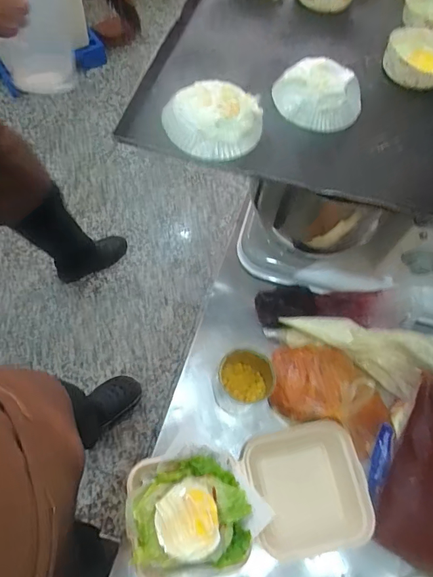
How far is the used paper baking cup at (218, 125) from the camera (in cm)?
50.4
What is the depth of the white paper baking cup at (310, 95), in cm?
53.3
